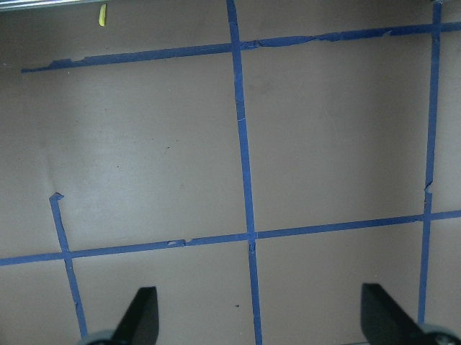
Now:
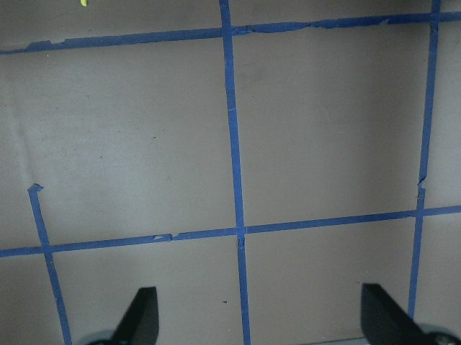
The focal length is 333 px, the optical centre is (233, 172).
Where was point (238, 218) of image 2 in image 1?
[248, 224]
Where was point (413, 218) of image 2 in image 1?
[421, 223]
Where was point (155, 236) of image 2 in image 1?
[170, 242]
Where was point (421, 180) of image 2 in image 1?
[427, 185]
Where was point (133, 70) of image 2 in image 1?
[148, 85]
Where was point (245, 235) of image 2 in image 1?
[256, 240]
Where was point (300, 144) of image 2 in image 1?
[307, 152]
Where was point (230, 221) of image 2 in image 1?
[241, 227]
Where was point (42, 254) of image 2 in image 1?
[62, 260]
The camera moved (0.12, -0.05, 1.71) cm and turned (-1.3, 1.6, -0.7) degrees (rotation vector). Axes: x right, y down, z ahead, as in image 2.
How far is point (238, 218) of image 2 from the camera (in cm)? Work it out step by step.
Match in image 1: (248, 224)
Lens distortion: small
Corrected for the turn = (248, 224) rotated by (1.3, -1.6, 0.7) degrees = (238, 216)
Shift in y = 216 - 218 = -2 px, too small to triangulate
Depth: about 43.2 cm
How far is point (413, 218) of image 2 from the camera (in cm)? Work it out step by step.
Match in image 1: (421, 223)
Lens distortion: small
Corrected for the turn = (421, 223) rotated by (1.3, -1.6, 0.7) degrees = (408, 217)
Shift in x = 408 - 413 = -5 px, too small to triangulate
Depth: about 45.0 cm
